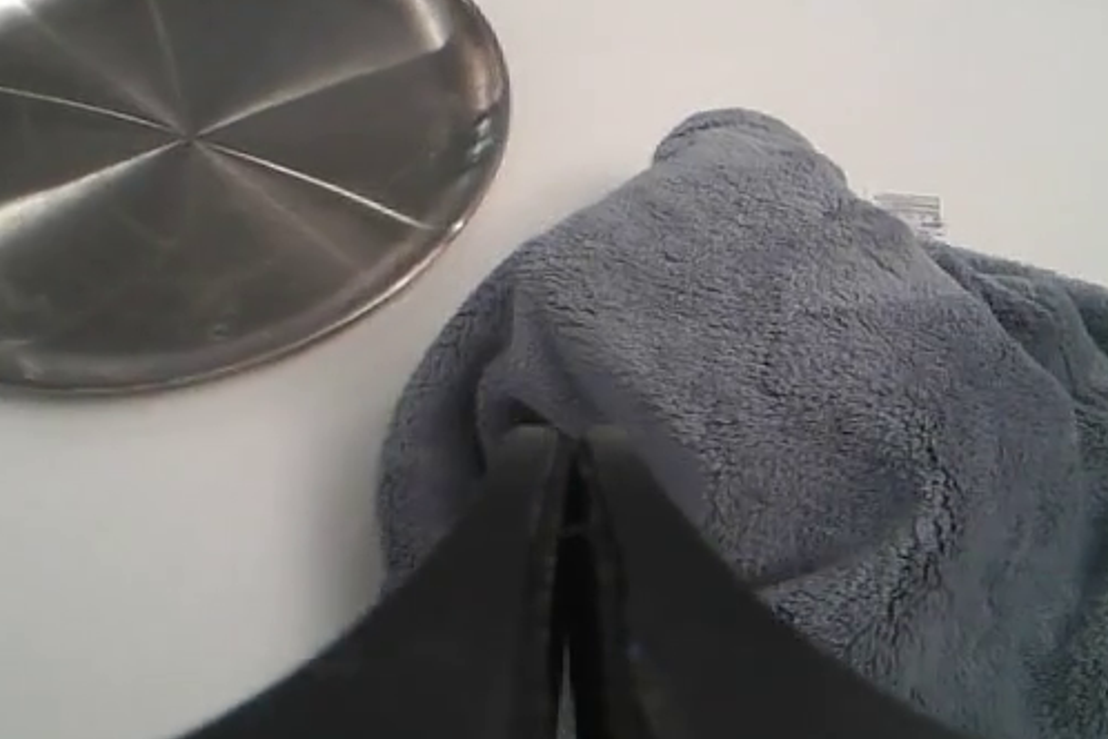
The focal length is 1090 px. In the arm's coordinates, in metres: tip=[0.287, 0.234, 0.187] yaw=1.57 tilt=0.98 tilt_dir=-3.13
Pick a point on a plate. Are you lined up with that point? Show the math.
Plate: pixel (159, 136)
Going straight down, the gripper lands: below the image
Offset right in the image ~ -0.165 m
Offset up in the image ~ 0.264 m
Image right, in the arm's axes = (cos(yaw), sin(yaw)) = (cos(1.57), sin(1.57)) = (0.001, 1.000)
Image up, in the arm's axes = (-sin(yaw), cos(yaw)) = (-1.000, 0.001)
Move = offset right * image right + offset up * image up = -0.165 * (0.001, 1.000) + 0.264 * (-1.000, 0.001) = (-0.264, -0.165) m
Goal = tip + move = (0.287, 0.234) + (-0.264, -0.165) = (0.023, 0.069) m
Distance to move = sqrt((-0.264)**2 + (-0.165)**2) = 0.311 m
Lined up (within 0.02 m)? 0.311 >= 0.02, so no
